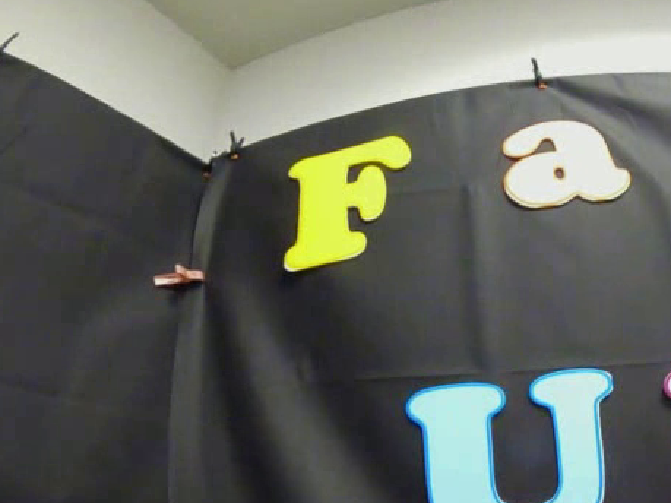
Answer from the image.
(1) Any idea how far pixel (345,203) is from pixel (328,142) in meters? No need to be exact.
Solution: about 0.26 m
(2) How much further from the camera does pixel (231,100) appear to be than pixel (345,203) in meters? No need to be exact.
Solution: about 0.59 m
(3) What is the distance between the camera and pixel (420,309) in meters? No need to be exact.
Solution: about 0.84 m
(4) Tell me the distance between the camera and pixel (328,142). (Unit: meters) No need to be exact.
Solution: about 1.20 m
(5) What's the camera depth reading for pixel (662,440) in meters? No need to be exact.
Solution: about 0.53 m
(6) How far does pixel (268,477) lie from the point of view of this shot in meters? No need to be exact.
Solution: about 0.76 m
(7) Can you tell how far pixel (382,136) is from the camera in meters? No need to be exact.
Solution: about 1.14 m
